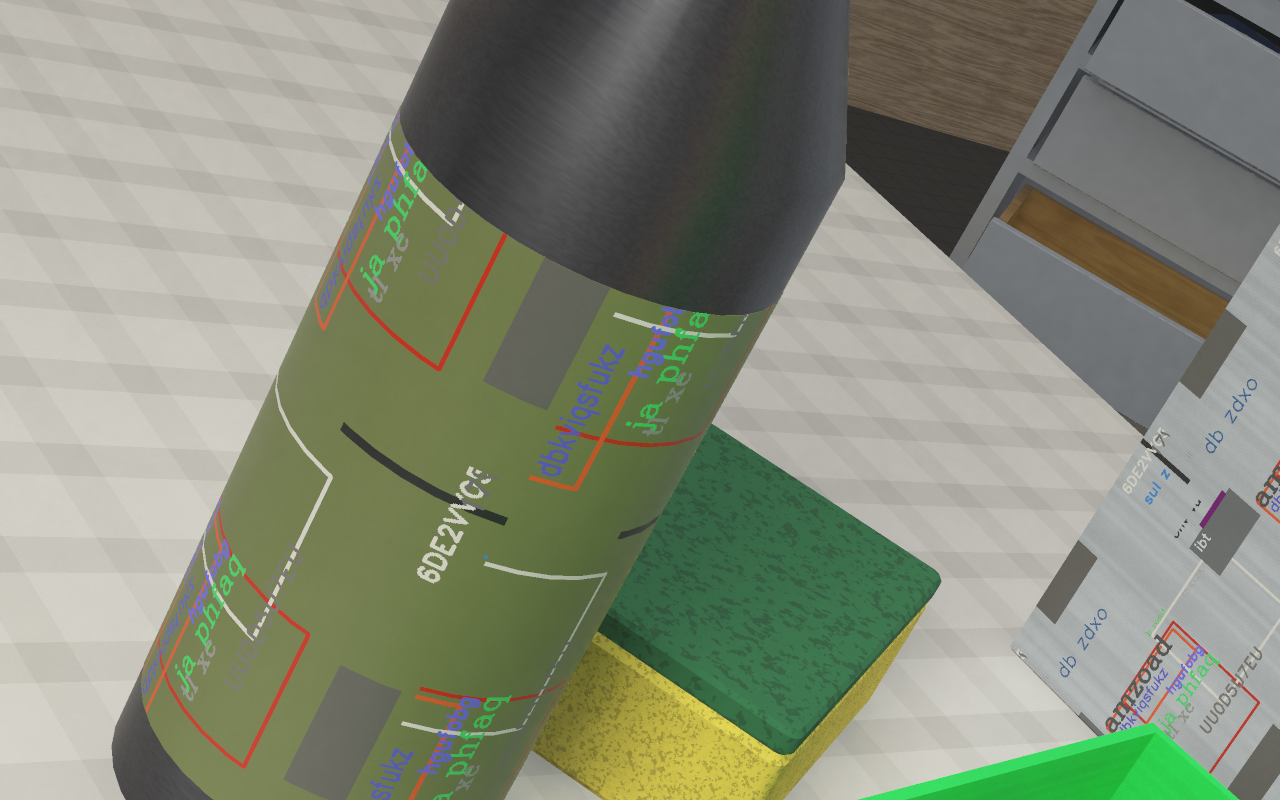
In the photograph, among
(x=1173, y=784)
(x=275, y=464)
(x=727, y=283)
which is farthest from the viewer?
(x=1173, y=784)

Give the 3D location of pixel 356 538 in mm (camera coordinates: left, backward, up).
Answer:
(45, -402, -22)

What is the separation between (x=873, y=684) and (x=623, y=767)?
90mm

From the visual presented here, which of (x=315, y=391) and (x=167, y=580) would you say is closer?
(x=315, y=391)

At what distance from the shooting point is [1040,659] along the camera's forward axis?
25.23 inches

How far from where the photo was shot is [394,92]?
78.4 centimetres

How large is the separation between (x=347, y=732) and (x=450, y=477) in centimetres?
5.1

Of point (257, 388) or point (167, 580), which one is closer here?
point (167, 580)

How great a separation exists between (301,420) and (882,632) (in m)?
0.174

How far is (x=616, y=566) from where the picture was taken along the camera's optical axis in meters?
0.418

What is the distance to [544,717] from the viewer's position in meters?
0.437

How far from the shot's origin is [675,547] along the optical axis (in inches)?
20.77

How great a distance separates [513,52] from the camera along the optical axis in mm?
375

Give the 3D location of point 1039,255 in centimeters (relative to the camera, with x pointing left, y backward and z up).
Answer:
(-33.4, -212.2, 12.1)

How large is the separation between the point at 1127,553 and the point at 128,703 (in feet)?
0.895

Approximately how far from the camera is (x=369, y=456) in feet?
1.305

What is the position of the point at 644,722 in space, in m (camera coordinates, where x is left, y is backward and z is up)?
(-0.001, -0.496, -0.063)

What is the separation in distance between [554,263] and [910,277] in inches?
19.23

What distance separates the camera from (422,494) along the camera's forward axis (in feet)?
1.301

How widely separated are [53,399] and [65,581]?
0.066m

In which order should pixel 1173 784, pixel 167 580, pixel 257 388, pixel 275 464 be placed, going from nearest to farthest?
pixel 275 464 → pixel 1173 784 → pixel 167 580 → pixel 257 388

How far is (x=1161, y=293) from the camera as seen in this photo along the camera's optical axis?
7.576 feet

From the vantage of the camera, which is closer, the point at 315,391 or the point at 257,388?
the point at 315,391
